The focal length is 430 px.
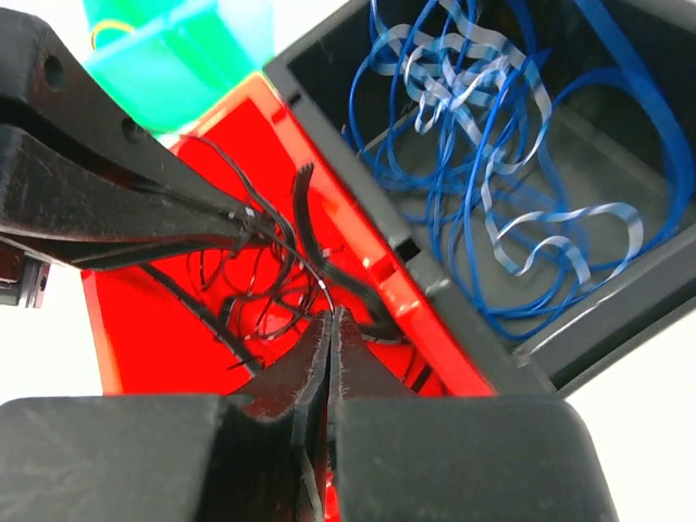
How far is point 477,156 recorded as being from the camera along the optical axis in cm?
18.5

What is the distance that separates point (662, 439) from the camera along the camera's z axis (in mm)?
154

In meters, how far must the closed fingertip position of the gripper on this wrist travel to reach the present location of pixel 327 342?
0.039

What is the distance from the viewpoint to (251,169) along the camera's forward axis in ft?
0.705

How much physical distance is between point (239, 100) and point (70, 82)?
0.092m

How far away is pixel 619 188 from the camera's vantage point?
186 millimetres

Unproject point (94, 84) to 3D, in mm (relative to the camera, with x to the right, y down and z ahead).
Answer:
(-72, -50, 119)

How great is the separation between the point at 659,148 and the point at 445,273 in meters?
0.112

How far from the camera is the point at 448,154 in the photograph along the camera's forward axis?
21.0 cm

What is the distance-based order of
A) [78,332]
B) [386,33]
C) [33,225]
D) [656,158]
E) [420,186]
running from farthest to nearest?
[78,332] → [420,186] → [386,33] → [656,158] → [33,225]

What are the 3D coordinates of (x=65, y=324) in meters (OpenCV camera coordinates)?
(-0.207, 0.044, 0.309)

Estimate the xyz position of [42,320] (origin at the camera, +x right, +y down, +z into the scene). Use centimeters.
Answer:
(-23.3, 4.3, 32.2)

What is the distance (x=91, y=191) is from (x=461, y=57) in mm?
159

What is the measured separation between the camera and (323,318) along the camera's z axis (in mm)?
132

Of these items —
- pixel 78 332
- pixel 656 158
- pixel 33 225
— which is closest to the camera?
pixel 33 225

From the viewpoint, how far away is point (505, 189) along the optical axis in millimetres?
201

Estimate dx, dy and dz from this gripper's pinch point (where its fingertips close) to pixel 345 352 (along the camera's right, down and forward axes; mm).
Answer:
(4, 2, -48)

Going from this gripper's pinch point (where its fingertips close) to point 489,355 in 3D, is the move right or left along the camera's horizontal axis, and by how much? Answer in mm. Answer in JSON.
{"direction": "right", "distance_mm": 49}

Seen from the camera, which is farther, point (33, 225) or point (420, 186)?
point (420, 186)

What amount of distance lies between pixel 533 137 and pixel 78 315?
0.318 m

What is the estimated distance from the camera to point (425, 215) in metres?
0.217

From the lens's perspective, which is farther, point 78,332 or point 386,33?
point 78,332

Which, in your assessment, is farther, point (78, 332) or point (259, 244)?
point (78, 332)

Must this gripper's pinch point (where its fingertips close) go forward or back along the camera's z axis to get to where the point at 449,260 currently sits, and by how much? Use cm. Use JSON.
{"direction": "forward", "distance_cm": 5.7}

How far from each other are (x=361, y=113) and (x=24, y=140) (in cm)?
15.8

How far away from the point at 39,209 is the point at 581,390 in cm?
19.1

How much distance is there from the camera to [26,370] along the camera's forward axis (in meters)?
0.308
